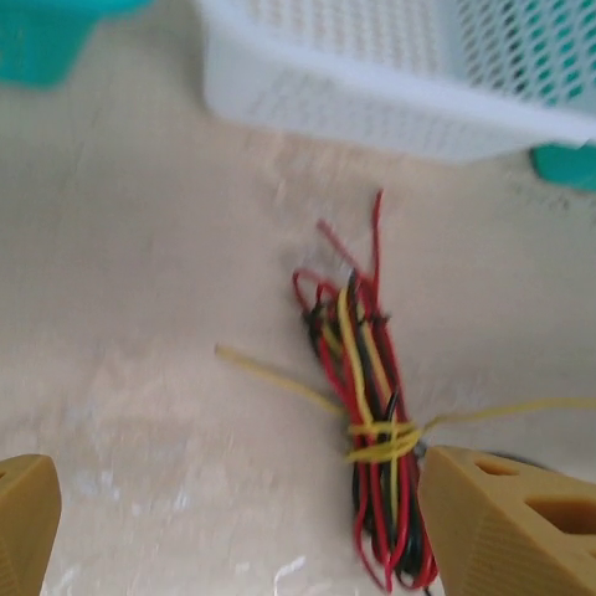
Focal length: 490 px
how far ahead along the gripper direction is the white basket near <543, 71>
Approximately 10.7 inches.

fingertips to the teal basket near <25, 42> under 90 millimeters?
No.

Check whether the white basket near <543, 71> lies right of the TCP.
Yes.

